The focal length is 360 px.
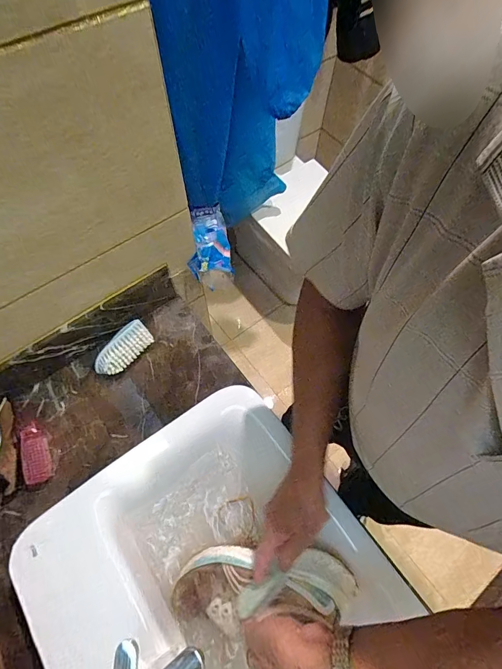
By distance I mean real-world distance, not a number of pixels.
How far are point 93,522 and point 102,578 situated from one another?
3.26 inches

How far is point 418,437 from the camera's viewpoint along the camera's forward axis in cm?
30.8

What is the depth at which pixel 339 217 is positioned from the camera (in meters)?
0.33

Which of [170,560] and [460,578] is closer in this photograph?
[170,560]

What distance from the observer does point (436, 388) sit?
26.5cm

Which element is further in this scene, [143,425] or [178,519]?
[143,425]

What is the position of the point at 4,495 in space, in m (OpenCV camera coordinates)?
(-0.439, 0.287, 0.642)

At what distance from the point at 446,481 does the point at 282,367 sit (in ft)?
4.00

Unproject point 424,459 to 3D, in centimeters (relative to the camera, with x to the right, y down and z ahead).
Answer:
(15.3, 10.9, 31.6)

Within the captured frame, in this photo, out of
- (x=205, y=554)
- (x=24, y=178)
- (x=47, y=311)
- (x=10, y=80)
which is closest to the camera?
(x=10, y=80)

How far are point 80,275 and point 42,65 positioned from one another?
305 mm

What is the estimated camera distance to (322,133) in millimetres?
1746

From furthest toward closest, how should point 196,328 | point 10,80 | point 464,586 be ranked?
point 464,586 → point 196,328 → point 10,80

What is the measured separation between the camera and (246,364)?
5.019 ft

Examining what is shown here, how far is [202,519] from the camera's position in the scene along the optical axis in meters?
0.62

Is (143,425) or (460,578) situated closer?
(143,425)

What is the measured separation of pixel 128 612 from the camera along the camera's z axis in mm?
555

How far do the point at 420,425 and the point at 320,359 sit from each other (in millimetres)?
188

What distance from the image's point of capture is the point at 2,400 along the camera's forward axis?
70.2 cm

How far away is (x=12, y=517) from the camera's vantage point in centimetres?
63.6

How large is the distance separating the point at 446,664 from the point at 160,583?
0.43m

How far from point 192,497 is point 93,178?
534mm

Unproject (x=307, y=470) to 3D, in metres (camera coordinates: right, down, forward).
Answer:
(0.074, 0.176, 0.466)
